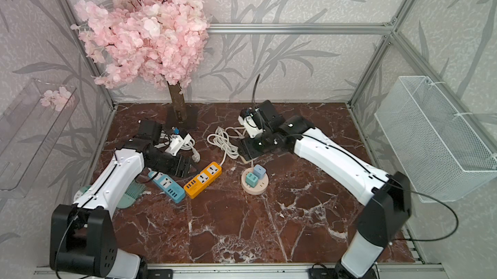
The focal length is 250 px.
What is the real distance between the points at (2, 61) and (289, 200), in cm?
96.4
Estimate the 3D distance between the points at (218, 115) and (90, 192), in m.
0.757
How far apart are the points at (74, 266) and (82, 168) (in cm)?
67.7
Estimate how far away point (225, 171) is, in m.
0.993
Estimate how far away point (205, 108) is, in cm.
121.4
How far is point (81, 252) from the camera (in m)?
0.442
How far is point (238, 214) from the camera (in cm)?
88.7
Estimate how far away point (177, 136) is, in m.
0.775
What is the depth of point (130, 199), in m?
0.916
